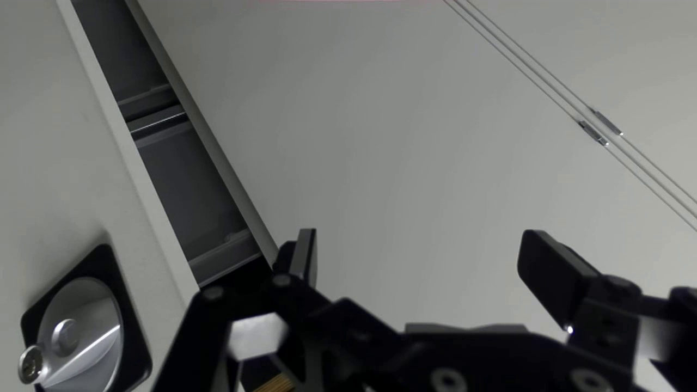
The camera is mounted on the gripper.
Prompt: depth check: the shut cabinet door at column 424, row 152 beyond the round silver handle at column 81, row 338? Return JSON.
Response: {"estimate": true}

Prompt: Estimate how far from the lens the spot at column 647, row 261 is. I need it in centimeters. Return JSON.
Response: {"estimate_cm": 59.4}

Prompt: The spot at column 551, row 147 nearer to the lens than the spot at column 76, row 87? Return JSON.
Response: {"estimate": false}

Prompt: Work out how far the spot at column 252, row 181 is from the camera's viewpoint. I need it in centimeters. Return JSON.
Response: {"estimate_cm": 60.6}

